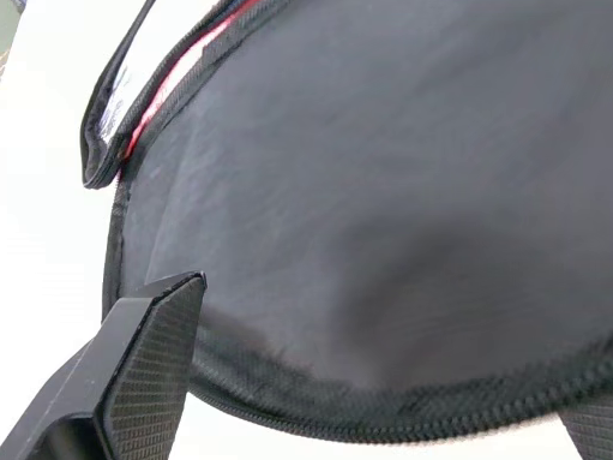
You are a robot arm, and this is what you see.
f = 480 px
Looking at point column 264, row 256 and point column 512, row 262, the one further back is point column 264, row 256.
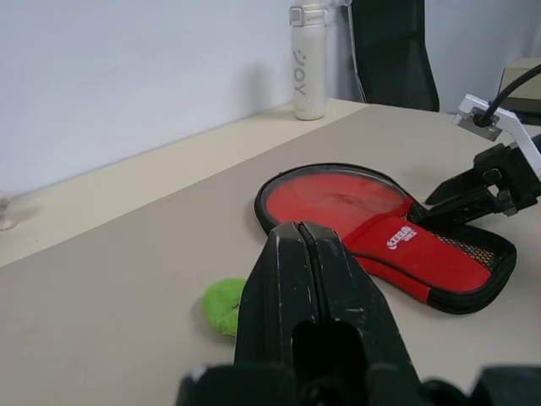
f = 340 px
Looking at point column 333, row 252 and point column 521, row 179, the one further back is point column 521, row 179.
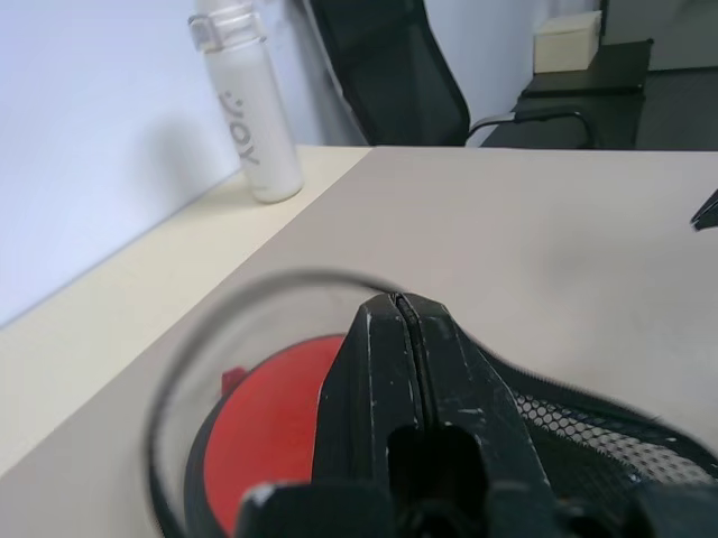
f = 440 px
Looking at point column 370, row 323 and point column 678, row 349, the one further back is point column 678, row 349.
